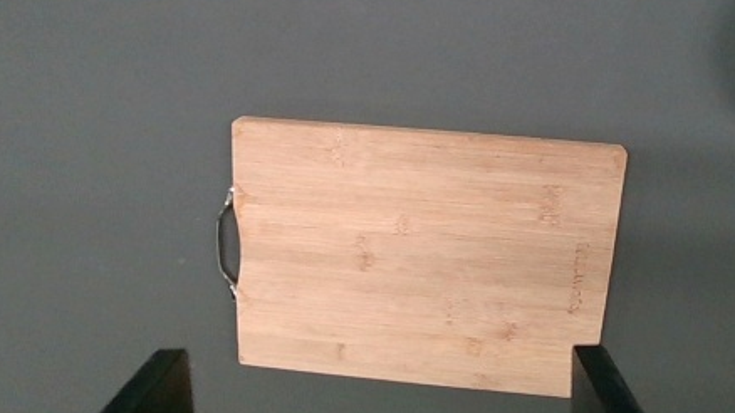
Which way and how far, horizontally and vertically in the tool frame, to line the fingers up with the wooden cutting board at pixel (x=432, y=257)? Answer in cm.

right: 1.6 / down: 7.3

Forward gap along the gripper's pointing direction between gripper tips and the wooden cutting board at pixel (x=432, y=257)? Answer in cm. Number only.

40.0

